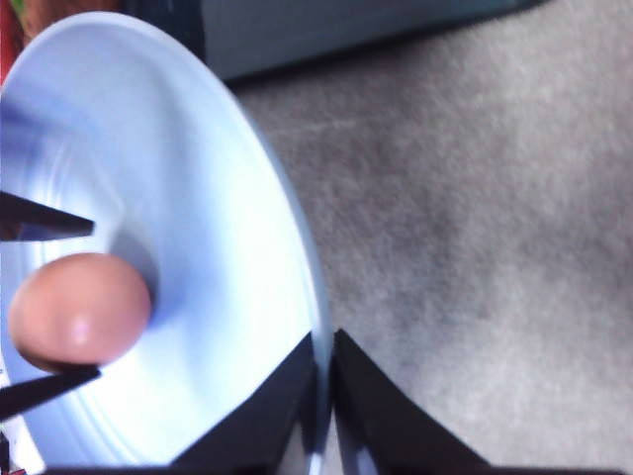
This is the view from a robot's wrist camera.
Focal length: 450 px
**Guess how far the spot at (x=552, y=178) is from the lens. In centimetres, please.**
14.1

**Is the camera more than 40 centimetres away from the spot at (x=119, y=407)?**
No

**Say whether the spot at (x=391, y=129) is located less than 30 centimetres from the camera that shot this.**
Yes

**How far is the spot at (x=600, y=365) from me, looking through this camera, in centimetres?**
13.4

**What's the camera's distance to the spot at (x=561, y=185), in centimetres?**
13.9

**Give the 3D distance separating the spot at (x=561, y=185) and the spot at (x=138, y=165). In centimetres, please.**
14.6

